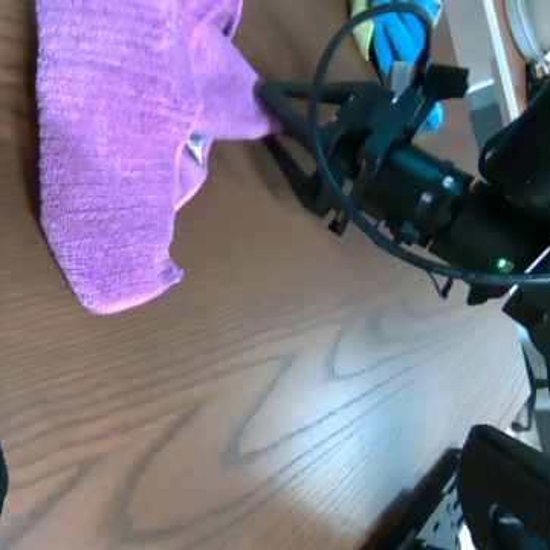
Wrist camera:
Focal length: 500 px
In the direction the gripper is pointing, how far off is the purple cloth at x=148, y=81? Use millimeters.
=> 235 millimeters
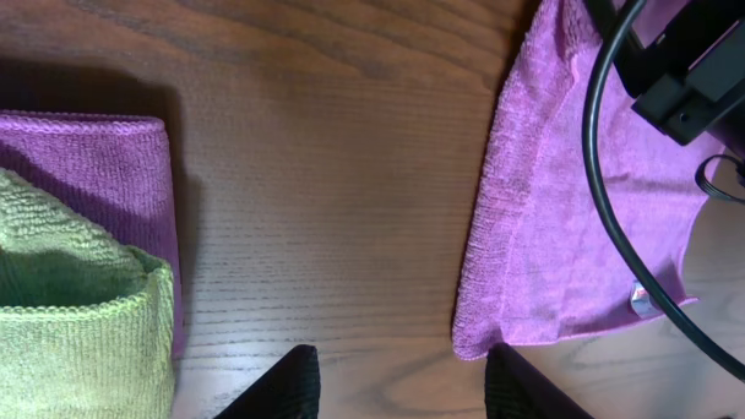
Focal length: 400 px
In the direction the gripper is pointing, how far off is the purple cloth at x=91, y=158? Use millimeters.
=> 75 millimeters
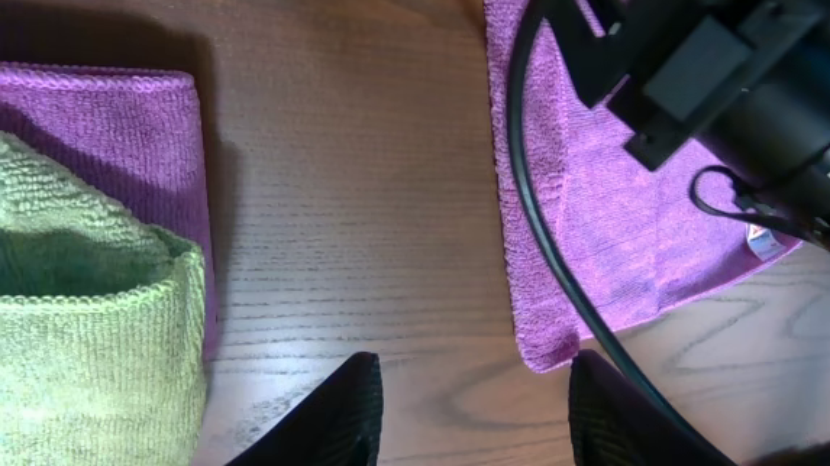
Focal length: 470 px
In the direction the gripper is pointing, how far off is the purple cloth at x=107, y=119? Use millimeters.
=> 75 millimeters
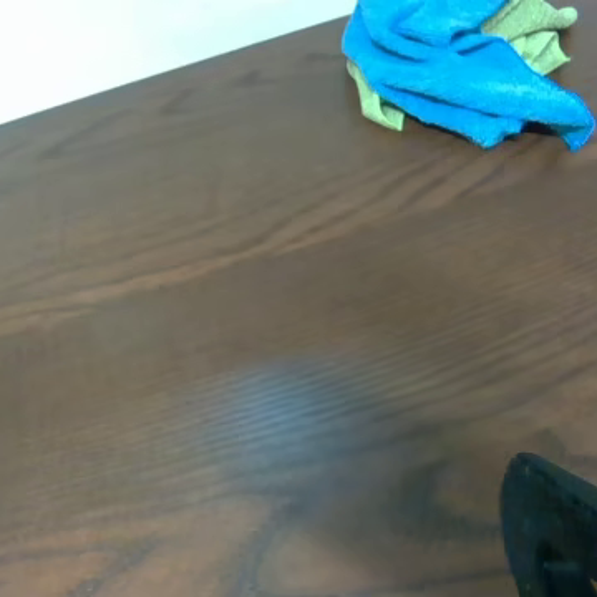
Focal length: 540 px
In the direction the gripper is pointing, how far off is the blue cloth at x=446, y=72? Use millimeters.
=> 393 millimeters
